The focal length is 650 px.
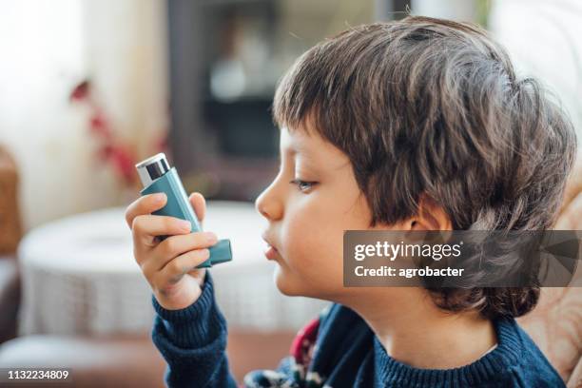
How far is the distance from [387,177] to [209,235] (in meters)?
0.15

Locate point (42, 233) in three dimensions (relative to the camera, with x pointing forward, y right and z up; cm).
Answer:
(136, -52, -8)

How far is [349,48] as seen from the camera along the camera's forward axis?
0.51m

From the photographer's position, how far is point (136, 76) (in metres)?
2.33

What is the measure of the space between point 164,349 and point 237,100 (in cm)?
167

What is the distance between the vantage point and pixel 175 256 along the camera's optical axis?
523mm

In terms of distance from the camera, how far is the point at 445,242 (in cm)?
51

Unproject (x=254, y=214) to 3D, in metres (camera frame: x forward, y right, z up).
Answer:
(1.49, -0.08, -0.05)

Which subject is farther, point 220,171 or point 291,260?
point 220,171

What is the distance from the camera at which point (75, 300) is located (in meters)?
1.12

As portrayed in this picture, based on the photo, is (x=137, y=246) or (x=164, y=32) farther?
(x=164, y=32)

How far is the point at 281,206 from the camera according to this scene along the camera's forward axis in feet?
1.75

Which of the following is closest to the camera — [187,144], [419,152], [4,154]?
[419,152]

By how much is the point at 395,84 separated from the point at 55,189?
1.80 meters

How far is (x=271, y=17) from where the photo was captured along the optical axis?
209cm

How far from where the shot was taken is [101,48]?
2203 mm

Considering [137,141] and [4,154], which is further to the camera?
[137,141]

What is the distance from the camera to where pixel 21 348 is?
805mm

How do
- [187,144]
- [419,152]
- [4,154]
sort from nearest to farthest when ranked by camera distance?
[419,152] < [4,154] < [187,144]

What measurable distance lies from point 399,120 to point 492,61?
9 centimetres

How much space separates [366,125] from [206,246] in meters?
0.16

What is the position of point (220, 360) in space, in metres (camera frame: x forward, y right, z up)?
(0.61, -0.07, -0.16)

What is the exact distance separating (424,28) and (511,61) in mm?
76
